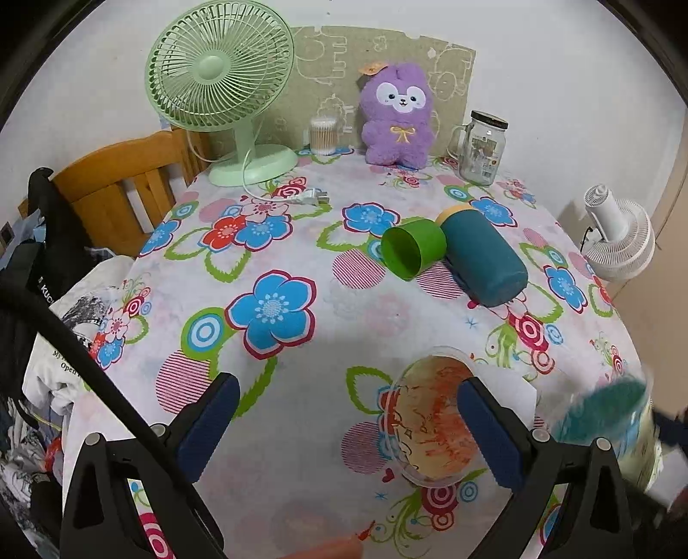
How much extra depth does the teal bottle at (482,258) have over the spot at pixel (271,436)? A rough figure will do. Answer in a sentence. My estimate is 59 mm.
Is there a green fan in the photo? Yes, a light green fan is standing near the back.
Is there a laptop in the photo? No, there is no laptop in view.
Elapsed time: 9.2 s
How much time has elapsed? 9.2 seconds
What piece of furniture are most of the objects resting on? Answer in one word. Table
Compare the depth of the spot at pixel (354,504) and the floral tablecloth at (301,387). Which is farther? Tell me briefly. The floral tablecloth at (301,387).
